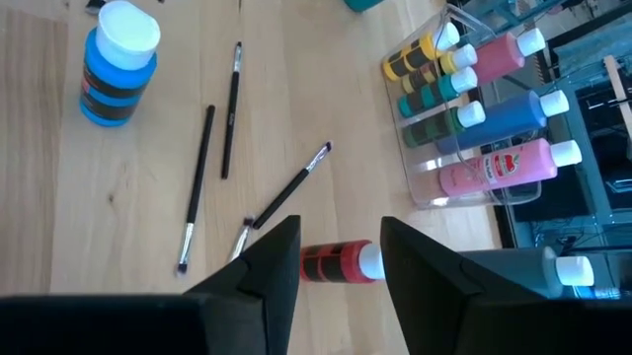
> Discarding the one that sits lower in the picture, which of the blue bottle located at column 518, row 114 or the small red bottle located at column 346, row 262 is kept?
The blue bottle.
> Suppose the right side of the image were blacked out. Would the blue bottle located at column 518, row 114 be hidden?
Yes.
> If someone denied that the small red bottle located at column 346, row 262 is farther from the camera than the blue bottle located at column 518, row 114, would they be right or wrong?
Right.
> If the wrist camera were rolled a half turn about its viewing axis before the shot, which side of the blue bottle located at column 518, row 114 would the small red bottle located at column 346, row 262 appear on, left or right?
Right.
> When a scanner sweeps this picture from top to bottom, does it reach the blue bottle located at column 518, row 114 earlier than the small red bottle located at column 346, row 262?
Yes.
